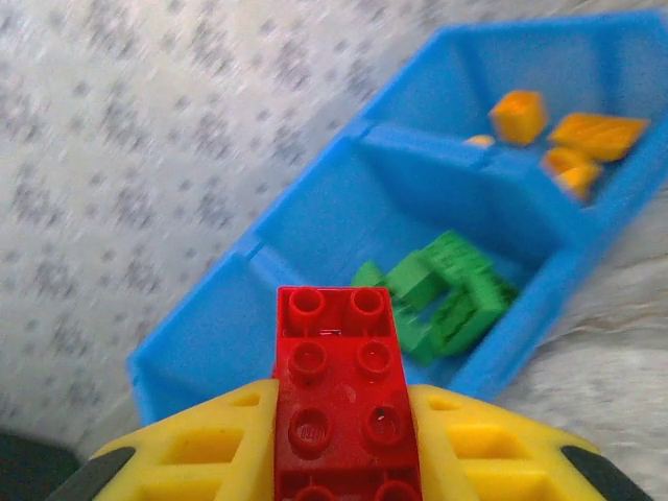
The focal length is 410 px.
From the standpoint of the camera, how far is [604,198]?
277 millimetres

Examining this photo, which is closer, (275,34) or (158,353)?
(158,353)

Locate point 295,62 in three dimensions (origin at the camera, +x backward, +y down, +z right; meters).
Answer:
(-0.442, -0.205, -0.047)

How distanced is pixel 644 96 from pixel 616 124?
30mm

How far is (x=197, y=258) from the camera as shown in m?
0.501

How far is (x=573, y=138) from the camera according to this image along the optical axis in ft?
1.179

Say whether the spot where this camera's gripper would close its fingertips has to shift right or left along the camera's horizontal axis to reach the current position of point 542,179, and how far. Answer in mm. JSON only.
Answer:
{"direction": "right", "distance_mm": 126}

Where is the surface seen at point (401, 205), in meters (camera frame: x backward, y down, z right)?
(-0.423, -0.047, 0.064)

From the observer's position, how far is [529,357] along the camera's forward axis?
0.297 metres

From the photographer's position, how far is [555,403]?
0.889 ft

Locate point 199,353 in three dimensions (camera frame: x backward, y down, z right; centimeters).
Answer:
(-38.5, 9.6, -13.1)

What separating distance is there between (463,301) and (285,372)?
22.8 centimetres

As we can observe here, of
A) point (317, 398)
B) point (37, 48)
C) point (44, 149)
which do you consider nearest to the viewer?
point (317, 398)

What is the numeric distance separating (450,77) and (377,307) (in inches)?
15.79

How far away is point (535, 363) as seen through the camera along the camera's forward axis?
0.292m

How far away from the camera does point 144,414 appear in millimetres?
313

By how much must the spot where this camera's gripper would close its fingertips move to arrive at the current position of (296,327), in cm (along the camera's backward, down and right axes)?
(-0.8, -1.6, -1.2)

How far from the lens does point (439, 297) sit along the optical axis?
35.8cm

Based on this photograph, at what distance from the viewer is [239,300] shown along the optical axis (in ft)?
1.276

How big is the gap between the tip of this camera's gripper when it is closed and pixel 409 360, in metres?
0.247

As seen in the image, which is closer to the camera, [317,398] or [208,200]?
[317,398]

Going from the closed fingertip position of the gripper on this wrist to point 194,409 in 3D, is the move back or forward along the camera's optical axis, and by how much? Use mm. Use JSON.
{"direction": "back", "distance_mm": 17}

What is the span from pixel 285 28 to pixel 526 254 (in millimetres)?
326

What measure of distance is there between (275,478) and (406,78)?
408mm

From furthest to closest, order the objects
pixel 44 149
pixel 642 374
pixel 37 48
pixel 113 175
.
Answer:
pixel 113 175 → pixel 44 149 → pixel 37 48 → pixel 642 374

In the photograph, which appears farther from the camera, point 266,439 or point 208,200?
point 208,200

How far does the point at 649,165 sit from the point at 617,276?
0.080 meters
